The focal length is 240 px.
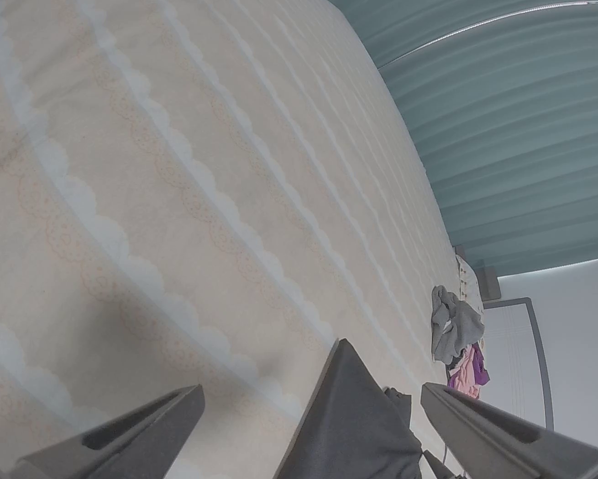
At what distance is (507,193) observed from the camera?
1205mm

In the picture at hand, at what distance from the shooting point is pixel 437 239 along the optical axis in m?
0.86

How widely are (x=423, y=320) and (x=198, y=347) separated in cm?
49.9

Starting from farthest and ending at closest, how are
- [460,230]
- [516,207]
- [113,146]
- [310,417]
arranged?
[460,230] → [516,207] → [310,417] → [113,146]

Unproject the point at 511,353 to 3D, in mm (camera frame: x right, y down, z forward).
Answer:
(1233, 615, 951)

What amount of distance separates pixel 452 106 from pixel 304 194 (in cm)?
145.3

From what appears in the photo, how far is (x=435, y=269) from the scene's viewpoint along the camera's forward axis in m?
0.69

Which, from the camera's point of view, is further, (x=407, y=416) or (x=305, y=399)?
(x=407, y=416)

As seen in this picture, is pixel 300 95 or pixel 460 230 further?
pixel 460 230

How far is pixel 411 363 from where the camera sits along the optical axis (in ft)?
1.21

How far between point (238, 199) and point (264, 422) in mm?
168

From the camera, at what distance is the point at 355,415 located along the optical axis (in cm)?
19.7

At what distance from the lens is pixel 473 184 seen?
1.31m

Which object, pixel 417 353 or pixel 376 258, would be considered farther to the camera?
pixel 417 353

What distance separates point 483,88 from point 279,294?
1.60 metres

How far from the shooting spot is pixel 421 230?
65.9cm

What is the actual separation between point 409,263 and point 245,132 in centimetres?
41.5

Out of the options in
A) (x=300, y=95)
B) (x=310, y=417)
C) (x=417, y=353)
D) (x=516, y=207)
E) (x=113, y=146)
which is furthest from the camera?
(x=516, y=207)

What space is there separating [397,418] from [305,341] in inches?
8.08

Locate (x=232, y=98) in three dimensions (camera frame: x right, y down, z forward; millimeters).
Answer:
(-63, -133, 207)

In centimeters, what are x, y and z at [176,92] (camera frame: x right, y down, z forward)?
(-9.6, -11.8, 16.3)

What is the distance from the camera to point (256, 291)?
0.567 feet

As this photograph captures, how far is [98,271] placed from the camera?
10.0 cm
